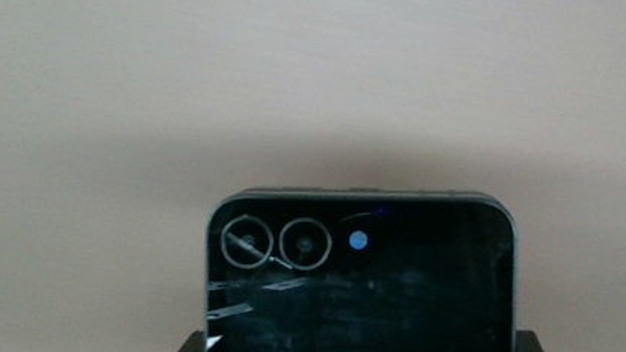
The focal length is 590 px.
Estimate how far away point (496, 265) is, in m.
0.134
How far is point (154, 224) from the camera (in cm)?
24.5
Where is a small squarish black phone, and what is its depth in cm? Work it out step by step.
Pixel: (362, 330)
Opposite edges: (207, 338), (513, 342)
Span in pixels = √((513 - 207)² + (342 - 338)²) = 306 px
Physical span ≈ 6.9 cm
Depth = focal length · physical span / span in pixels = 590 · 6.9 / 306 = 13.3 cm
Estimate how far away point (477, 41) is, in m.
0.243
